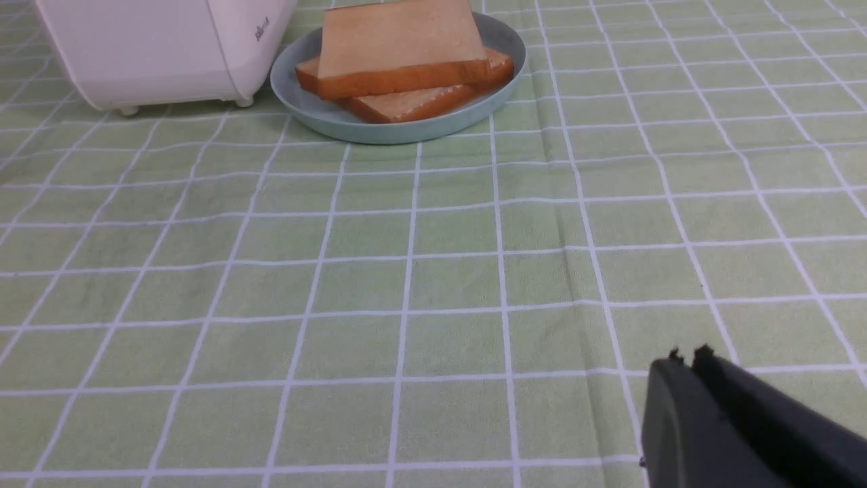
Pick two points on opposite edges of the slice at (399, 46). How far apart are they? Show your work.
True size: about 11.5 cm
Edges: (320, 55), (480, 38)
Apparent size = sqrt((480 - 320)^2 + (55 - 38)^2) = 161 px
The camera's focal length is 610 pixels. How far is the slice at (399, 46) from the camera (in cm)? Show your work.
Depth = focal length * true size / apparent size = 610 * 11.5 / 161 = 43.6 cm
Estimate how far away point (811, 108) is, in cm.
40.2
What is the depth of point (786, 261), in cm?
30.3
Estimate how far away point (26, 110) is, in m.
0.49
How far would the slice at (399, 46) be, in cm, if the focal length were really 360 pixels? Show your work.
Depth = focal length * true size / apparent size = 360 * 11.5 / 161 = 25.7 cm
